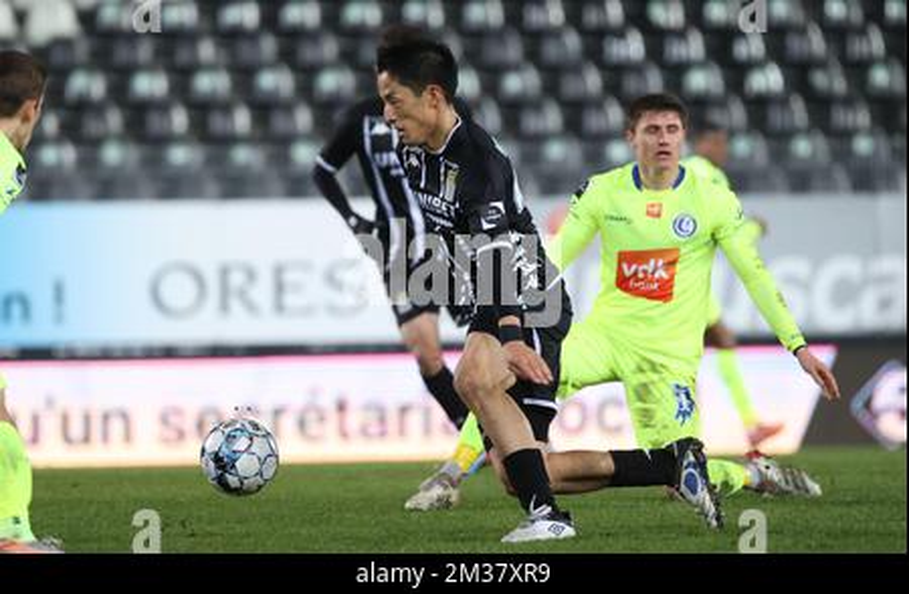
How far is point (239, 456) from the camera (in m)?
14.086
